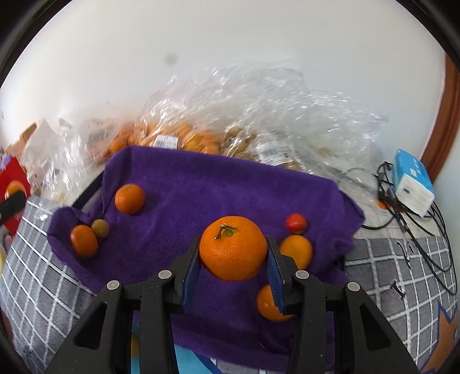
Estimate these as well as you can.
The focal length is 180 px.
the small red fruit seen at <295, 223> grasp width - 2.2 cm
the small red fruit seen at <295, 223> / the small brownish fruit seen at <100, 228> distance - 22.0 cm
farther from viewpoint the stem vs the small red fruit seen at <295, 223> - the small red fruit
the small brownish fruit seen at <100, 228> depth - 16.1 cm
